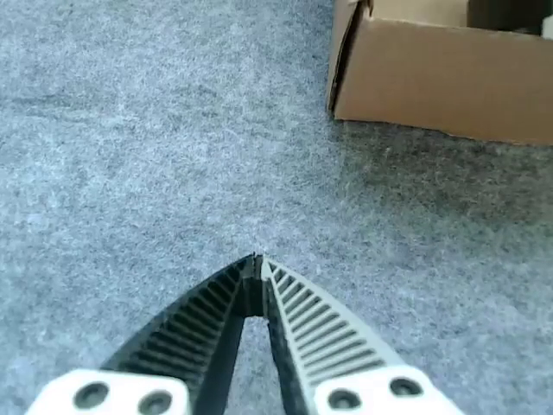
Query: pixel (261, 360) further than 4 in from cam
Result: yes
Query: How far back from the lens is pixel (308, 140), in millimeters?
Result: 163 mm or so.
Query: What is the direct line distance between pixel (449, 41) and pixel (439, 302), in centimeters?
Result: Close to 9.1 cm.
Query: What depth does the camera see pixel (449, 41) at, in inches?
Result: Roughly 4.2 in.
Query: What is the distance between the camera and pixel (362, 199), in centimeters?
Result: Close to 15.6 cm.
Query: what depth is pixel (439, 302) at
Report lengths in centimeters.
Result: It's about 14.6 cm away.
